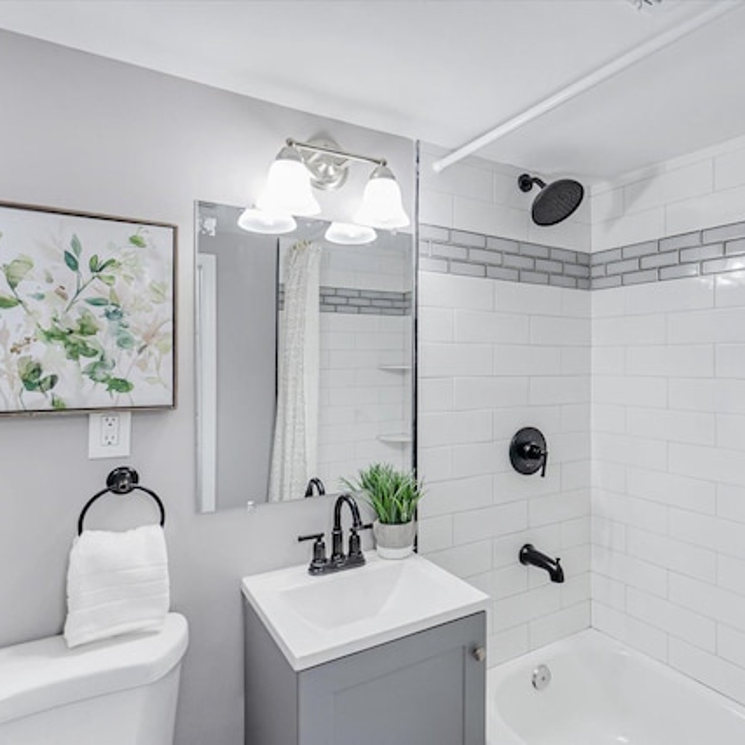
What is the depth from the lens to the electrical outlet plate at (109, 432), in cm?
134.0
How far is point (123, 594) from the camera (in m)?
1.234
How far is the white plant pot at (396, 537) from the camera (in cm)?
168.3
